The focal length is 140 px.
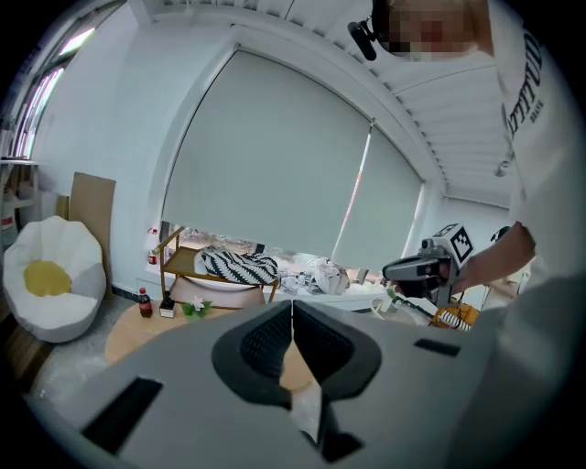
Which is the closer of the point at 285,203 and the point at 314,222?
the point at 285,203

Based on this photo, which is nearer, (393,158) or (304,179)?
(304,179)

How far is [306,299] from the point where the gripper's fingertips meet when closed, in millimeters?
1384

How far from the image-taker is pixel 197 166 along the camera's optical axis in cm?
88.6

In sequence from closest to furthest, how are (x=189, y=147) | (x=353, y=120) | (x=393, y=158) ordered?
(x=189, y=147)
(x=353, y=120)
(x=393, y=158)

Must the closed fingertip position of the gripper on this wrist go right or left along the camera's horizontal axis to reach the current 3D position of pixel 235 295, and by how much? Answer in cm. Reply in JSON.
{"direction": "left", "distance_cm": 42.8}

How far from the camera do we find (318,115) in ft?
3.614

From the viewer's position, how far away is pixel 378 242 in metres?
1.835

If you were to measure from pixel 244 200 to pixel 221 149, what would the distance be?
0.459 meters

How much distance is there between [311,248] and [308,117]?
1.321 metres

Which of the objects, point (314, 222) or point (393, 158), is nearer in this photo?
point (314, 222)

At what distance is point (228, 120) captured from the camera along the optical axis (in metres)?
0.869

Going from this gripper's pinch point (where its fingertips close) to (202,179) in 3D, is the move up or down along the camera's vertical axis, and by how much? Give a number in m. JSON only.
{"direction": "up", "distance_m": 0.479}

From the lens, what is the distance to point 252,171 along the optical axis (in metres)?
1.051

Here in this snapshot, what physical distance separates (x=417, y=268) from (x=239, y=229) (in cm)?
116.3

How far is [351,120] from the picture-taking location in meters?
1.230

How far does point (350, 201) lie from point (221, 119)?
1.496 meters

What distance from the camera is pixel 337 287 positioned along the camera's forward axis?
1.450 m

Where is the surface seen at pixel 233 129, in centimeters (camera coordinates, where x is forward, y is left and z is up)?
(90.7, 48.7, 84.9)

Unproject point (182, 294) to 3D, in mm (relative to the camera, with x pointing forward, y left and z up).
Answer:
(670, 686, -376)

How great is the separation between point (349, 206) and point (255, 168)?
3.517 feet

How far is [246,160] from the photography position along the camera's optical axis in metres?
1.012

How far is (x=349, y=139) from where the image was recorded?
1283mm

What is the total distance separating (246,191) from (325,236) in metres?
0.914

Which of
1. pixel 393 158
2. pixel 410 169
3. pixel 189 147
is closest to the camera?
pixel 189 147

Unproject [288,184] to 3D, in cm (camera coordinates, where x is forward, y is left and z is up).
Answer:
(118.5, 4.5, 44.0)

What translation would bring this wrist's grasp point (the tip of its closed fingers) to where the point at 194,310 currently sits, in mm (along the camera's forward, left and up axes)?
(391, 463, -297)
